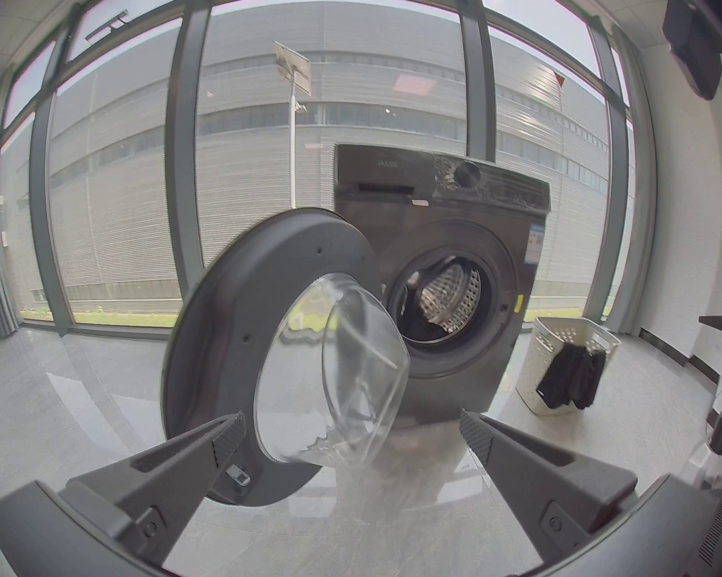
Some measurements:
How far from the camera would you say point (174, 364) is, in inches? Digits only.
5.8
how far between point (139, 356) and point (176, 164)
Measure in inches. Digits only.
42.8
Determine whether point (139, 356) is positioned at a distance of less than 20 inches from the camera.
no
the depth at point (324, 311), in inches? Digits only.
11.5
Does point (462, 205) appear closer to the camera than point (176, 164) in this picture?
yes
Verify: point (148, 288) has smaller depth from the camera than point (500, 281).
no
